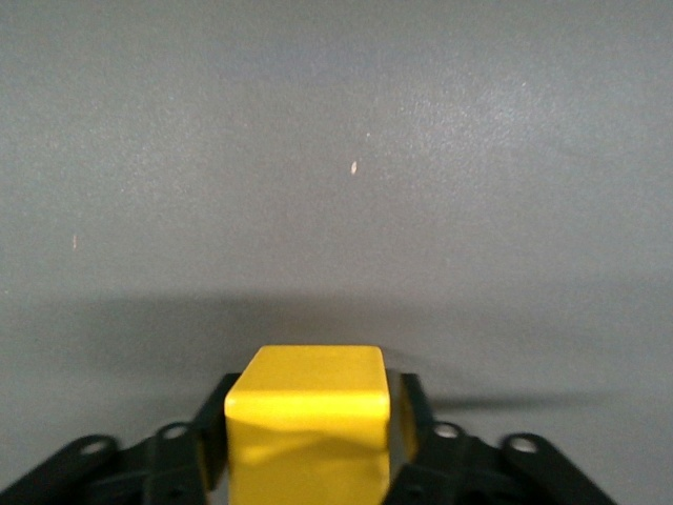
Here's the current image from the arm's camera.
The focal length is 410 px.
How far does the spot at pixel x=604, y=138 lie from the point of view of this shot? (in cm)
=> It's 16.2 cm away.
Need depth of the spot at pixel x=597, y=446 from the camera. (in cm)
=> Depth: 16.9 cm.
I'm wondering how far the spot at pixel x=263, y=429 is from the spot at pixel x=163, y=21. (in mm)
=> About 160 mm.
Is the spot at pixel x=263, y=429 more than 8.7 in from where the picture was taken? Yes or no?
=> no
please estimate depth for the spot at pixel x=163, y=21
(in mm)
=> About 163 mm.
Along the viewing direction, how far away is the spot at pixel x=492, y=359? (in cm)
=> Maybe 16.8 cm.
